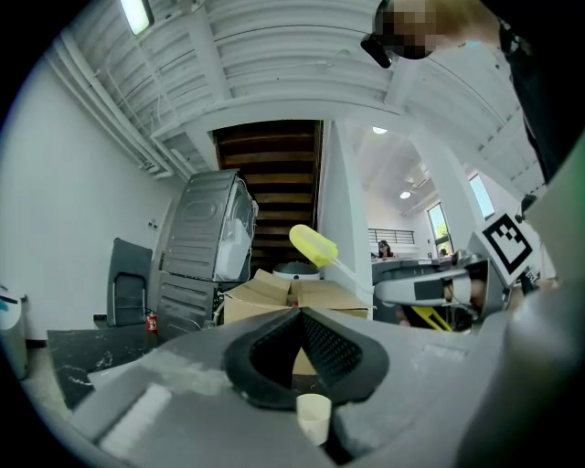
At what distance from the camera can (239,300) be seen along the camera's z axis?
0.46 m

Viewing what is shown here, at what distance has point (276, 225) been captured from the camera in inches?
87.94

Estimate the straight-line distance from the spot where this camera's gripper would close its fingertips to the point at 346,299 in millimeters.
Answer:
494

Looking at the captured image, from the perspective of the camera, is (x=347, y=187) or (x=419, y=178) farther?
(x=419, y=178)

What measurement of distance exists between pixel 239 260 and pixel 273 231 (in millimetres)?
1254

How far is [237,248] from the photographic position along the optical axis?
95.5 cm

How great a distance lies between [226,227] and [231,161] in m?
1.19

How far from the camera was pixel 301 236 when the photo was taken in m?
0.24

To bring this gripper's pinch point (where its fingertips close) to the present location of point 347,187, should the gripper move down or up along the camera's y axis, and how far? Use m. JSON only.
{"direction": "up", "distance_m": 0.379}

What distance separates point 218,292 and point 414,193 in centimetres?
590.9

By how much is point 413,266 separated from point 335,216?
0.69 m

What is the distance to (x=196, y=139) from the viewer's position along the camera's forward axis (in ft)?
4.12

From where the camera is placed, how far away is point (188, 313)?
2.200 ft

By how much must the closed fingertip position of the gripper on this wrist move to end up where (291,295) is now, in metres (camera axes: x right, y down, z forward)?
(-0.039, 0.323, 0.741)

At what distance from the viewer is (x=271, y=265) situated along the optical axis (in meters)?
2.65

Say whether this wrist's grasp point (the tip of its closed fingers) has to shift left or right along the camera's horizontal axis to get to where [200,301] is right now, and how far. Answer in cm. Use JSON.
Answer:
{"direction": "left", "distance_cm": 58.4}

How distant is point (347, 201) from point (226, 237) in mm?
843

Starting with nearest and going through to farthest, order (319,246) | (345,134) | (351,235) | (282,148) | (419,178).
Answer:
(319,246)
(351,235)
(345,134)
(282,148)
(419,178)

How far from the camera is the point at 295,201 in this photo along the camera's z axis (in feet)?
5.97

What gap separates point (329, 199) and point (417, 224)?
5692 mm

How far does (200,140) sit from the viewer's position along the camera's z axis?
1.27 metres

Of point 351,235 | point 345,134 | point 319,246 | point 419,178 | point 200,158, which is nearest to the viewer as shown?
point 319,246

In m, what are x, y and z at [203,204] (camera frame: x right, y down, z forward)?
(-0.680, -0.245, 0.891)

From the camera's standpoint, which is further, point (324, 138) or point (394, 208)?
point (394, 208)

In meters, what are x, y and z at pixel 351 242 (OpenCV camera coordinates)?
(0.321, 0.030, 0.765)

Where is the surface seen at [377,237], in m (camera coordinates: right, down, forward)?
(3.153, -0.011, 4.855)

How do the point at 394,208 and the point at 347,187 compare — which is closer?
the point at 347,187
